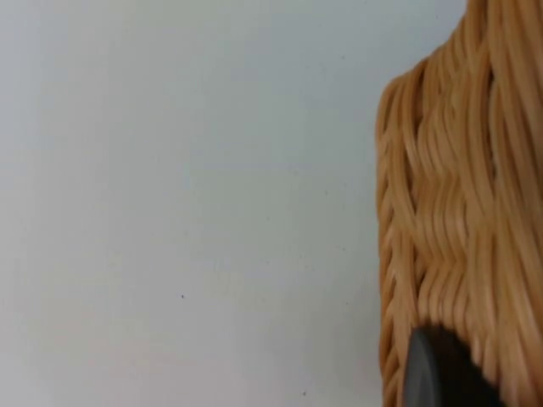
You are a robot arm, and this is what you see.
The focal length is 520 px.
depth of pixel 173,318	195 mm
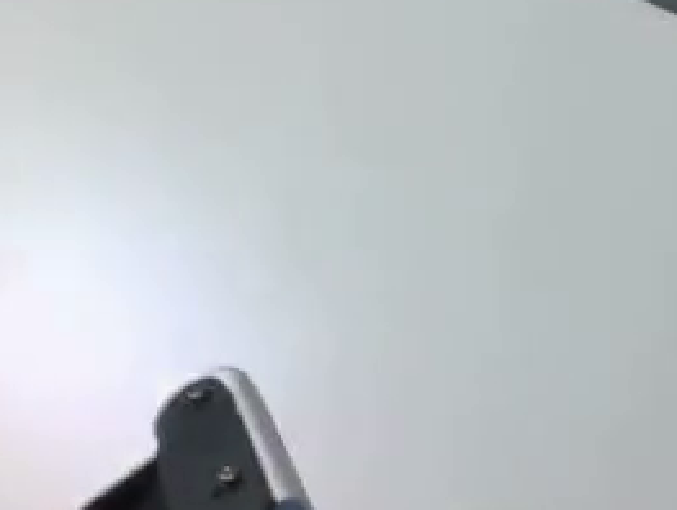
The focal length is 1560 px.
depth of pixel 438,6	717 mm
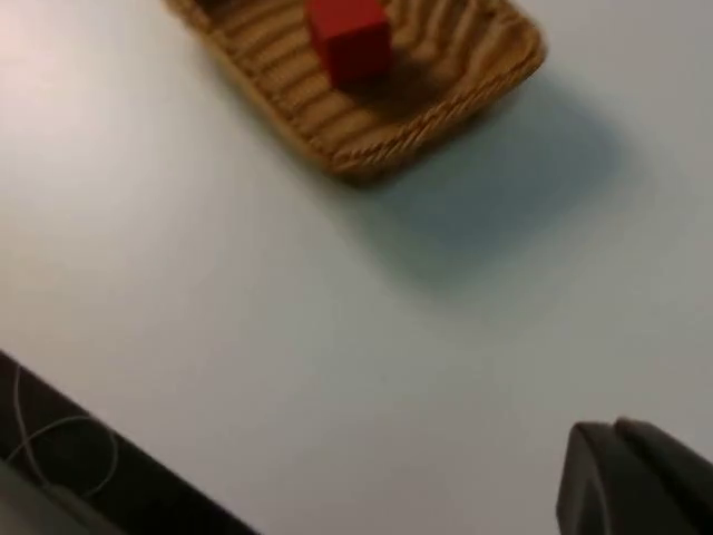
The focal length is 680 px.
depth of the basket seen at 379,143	442 mm
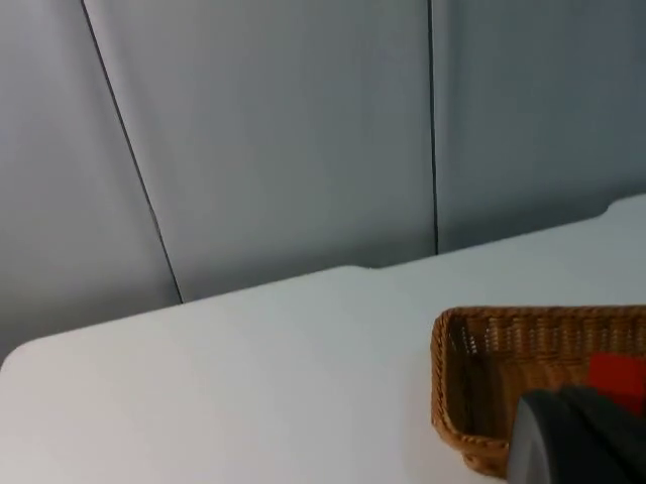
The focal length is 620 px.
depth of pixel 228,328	831 mm
